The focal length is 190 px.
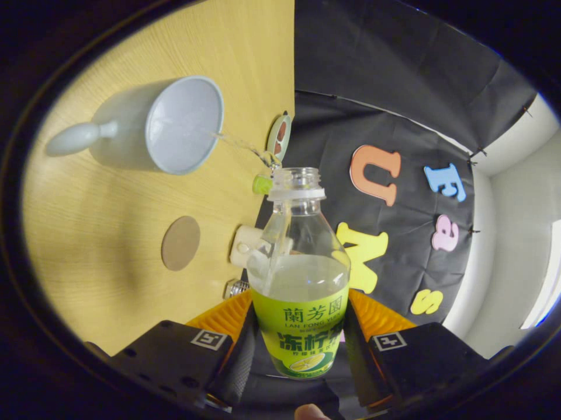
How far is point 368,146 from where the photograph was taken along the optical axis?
2.820 ft

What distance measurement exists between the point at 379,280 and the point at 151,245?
958 mm

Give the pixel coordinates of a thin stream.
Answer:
[243, 144]

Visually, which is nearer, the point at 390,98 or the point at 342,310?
the point at 342,310

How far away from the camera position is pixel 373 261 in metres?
0.82

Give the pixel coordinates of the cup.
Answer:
(158, 125)

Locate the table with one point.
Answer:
(100, 233)

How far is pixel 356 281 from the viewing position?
0.80 metres

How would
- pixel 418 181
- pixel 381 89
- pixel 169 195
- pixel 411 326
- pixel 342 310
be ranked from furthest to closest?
1. pixel 418 181
2. pixel 381 89
3. pixel 169 195
4. pixel 342 310
5. pixel 411 326

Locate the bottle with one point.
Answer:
(298, 280)

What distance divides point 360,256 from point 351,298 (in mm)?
808

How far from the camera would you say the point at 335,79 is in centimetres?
72.4

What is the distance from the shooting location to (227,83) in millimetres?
249

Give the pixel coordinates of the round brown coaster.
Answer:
[180, 242]

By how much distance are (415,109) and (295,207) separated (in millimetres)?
1198

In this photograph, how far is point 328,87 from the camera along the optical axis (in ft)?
2.61

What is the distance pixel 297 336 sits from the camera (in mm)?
87

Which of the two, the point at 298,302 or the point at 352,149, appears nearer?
the point at 298,302

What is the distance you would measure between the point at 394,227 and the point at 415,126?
762 mm

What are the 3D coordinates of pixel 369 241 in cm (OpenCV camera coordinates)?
(42.4, 17.7, 82.7)

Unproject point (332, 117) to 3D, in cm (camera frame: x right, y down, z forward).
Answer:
(26.2, -57.3, 86.5)

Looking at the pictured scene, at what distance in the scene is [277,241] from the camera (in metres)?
0.10
